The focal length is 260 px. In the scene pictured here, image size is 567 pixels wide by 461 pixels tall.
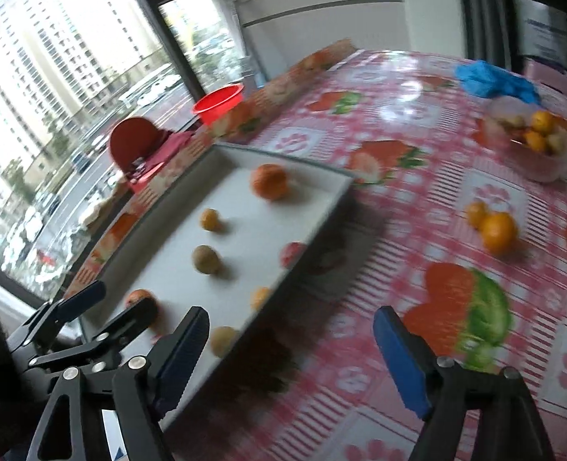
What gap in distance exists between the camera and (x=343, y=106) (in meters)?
0.347

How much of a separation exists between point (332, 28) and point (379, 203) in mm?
1437

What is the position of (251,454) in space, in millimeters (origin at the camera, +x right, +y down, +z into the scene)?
(-24, 156, 127)

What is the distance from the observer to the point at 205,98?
1.437 meters

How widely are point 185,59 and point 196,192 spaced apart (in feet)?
5.057

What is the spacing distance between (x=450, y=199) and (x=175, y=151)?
44.34 inches

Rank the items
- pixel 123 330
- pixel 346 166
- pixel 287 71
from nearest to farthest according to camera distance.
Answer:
pixel 123 330 → pixel 346 166 → pixel 287 71

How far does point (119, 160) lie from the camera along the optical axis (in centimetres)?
107.5

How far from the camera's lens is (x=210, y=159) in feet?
1.060

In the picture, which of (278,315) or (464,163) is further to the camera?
(464,163)

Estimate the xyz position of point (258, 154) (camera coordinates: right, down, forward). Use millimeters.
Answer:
(-28, -85, 277)

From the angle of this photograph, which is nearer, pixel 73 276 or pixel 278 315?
pixel 278 315

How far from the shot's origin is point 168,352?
2.99 inches

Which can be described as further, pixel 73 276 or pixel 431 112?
pixel 73 276

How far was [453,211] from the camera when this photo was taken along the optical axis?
0.188m

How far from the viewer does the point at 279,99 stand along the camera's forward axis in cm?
40.8

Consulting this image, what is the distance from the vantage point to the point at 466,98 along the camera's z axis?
0.915ft

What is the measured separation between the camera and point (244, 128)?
0.379 m

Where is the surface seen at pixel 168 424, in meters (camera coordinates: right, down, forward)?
(-0.083, 0.136, 0.129)

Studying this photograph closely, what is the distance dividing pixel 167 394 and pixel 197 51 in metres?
2.071

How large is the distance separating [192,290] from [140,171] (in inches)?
43.86

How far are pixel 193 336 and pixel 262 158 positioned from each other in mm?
223

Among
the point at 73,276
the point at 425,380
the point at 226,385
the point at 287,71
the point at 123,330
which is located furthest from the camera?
the point at 73,276
